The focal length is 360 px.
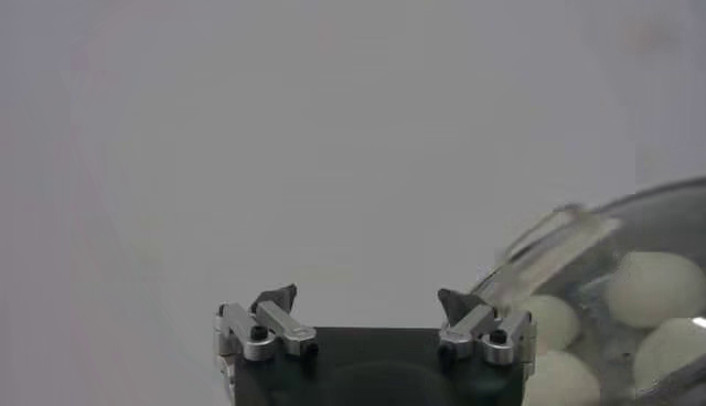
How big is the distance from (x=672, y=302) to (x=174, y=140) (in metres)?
0.731

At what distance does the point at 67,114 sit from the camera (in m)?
0.674

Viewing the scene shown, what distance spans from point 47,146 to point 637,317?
928 mm

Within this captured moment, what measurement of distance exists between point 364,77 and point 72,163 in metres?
0.565

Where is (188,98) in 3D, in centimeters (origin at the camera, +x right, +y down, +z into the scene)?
(-30.6, -19.4, 66.3)

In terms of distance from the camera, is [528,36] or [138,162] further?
[138,162]

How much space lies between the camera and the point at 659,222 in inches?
13.79

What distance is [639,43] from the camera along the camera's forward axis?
23.80 inches

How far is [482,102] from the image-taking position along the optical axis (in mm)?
623

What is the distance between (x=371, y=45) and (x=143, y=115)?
436 mm

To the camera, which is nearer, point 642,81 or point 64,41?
point 642,81

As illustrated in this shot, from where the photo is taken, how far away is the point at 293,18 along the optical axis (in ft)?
2.151

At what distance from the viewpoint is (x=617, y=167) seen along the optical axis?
609 mm

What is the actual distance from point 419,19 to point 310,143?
0.292m

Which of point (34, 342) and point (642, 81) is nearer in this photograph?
point (642, 81)

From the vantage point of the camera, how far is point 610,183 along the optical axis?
60.9cm

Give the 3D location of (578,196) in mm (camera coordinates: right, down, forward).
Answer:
(380, -13, 612)

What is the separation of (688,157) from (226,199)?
79.7 cm

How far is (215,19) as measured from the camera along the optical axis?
0.667 metres

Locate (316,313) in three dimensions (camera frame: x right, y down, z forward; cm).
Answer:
(-6.8, 19.2, 63.8)

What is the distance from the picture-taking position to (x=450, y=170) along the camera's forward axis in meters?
0.634
